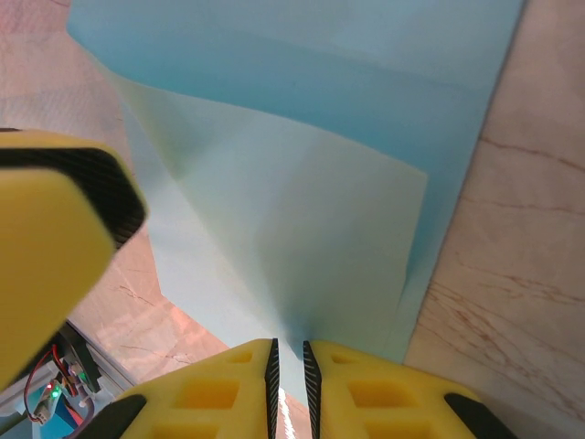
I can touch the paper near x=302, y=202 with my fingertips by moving 0.1 inches to the right, 1.7 inches up and 0.0 inches back.
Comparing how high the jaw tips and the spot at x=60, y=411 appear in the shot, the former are higher.
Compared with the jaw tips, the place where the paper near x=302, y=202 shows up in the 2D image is higher.
